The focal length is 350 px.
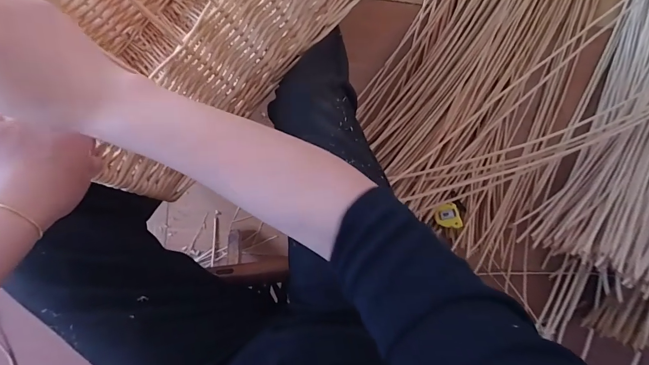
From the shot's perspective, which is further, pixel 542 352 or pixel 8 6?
pixel 8 6

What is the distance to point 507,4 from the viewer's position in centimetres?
70.3

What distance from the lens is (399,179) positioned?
70.9 cm

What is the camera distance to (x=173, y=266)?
0.459 meters

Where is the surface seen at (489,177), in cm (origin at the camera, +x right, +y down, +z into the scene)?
(37.8, -1.2, 79.1)

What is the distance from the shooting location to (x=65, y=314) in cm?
37.1

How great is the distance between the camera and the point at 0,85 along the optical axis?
0.220m

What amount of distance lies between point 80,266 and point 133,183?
0.109 metres

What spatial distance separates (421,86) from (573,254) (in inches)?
18.81

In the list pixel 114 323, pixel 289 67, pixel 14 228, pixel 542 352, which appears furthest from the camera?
pixel 289 67

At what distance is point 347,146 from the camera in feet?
1.436

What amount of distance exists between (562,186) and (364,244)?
30.26 inches

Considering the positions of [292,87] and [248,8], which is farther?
[292,87]

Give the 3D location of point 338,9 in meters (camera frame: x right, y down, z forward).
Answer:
(0.020, -0.244, 0.491)

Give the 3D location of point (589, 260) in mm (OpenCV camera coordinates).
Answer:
(574, 169, 745)

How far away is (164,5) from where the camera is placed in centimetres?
59.7

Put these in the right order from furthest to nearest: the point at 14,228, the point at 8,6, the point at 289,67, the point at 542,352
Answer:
the point at 289,67, the point at 14,228, the point at 8,6, the point at 542,352

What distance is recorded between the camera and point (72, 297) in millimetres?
372

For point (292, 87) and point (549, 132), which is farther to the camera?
point (549, 132)

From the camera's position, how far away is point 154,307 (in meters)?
0.408

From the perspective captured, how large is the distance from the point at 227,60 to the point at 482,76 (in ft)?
1.728

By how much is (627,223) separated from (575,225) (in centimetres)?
8.4

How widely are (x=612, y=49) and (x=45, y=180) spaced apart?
108.8cm
